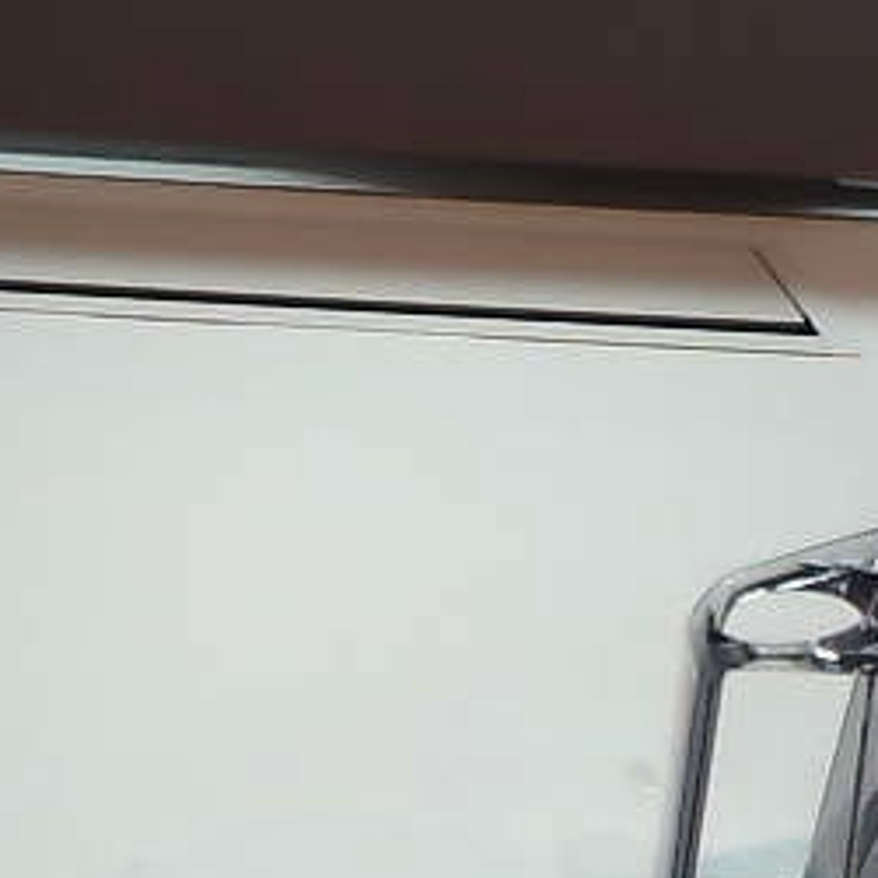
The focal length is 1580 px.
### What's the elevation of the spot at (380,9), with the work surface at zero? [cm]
Around 8.4 centimeters

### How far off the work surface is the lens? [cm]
Around 23.4 centimeters

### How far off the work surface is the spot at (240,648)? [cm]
Around 0.0 centimeters

